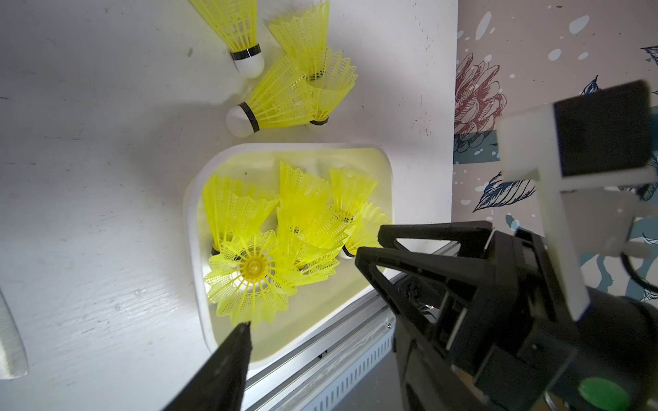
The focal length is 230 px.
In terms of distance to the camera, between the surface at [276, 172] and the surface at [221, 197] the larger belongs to the surface at [276, 172].
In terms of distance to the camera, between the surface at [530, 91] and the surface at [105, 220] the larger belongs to the surface at [530, 91].
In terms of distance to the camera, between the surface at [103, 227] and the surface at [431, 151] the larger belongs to the surface at [431, 151].
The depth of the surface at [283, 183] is 9.0 in.
